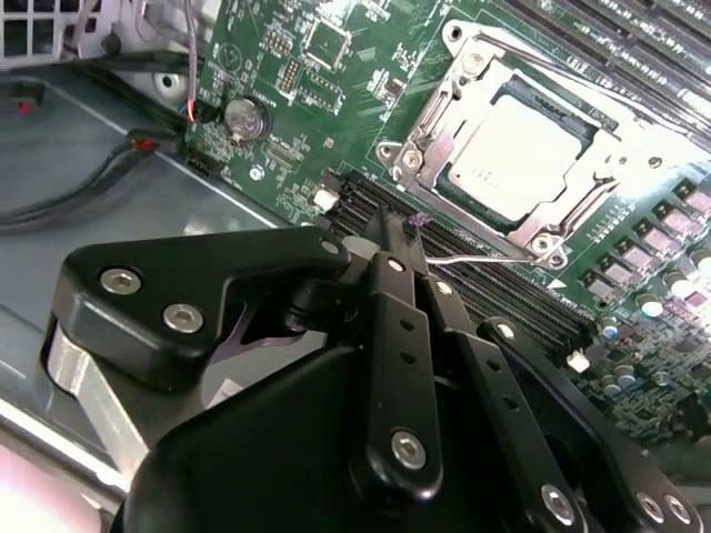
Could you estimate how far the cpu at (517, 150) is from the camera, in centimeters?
18 cm from the camera.
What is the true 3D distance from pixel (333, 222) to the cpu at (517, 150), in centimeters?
Around 9 cm.
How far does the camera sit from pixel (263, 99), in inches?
Looks like 8 in.
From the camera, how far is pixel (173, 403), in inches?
Maybe 3 in.
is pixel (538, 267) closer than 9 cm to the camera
No
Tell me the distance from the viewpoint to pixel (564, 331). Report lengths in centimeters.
22 cm, roughly.
